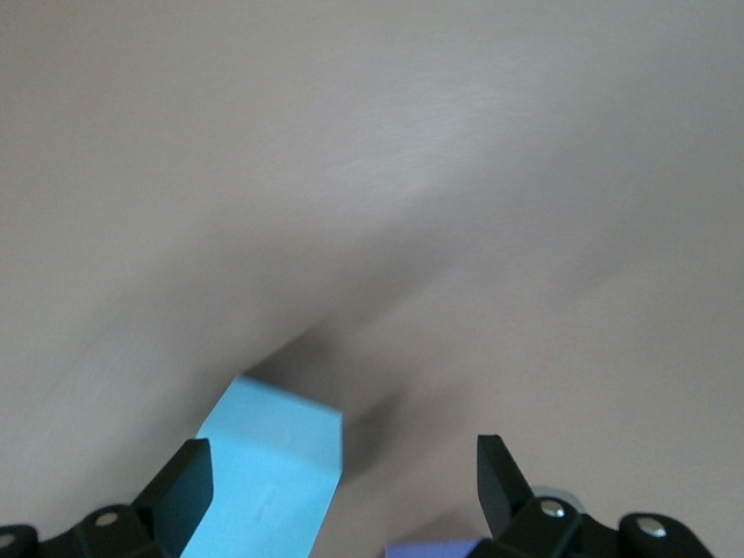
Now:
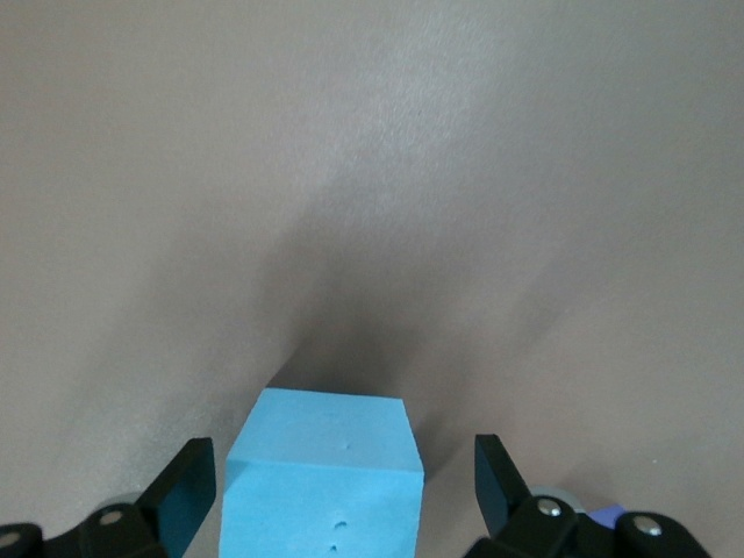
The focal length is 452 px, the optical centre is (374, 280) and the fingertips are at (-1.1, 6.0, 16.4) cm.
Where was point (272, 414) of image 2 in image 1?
[237, 403]
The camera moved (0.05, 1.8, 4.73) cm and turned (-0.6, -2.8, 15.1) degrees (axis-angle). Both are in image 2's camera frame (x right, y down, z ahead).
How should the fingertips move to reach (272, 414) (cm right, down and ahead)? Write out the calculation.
Match in image 1: (237, 403)
Lens distortion: small
Without the rotation = (237, 403) rotated by (0.6, 2.8, -15.1) degrees = (296, 425)
Shift in x = 296 - 272 = 24 px
Pixels from centre = 296 - 374 = -78 px
Depth = (focal length * move right - pixels from centre * move ahead) / shift = (452 * 0.05 - (-78) * 4.73) / 24 = (22.6 - (-368.94)) / 24 = 391.54 / 24 = 16.3 cm
Right of the camera = (x - centre x) * depth / focal length = (272 - 374) * 16.3 / 452 = -3.7 cm
Down from the camera = (y - centre y) * depth / focal length = (414 - 280) * 16.3 / 452 = 4.8 cm
From the fingertips = (right, down, depth) - fingertips = (-3.7, 4.8, 16.3) - (-1.1, 6.0, 16.4) = (-2.6, -1.2, -0.1) cm
Between the fingers? maybe
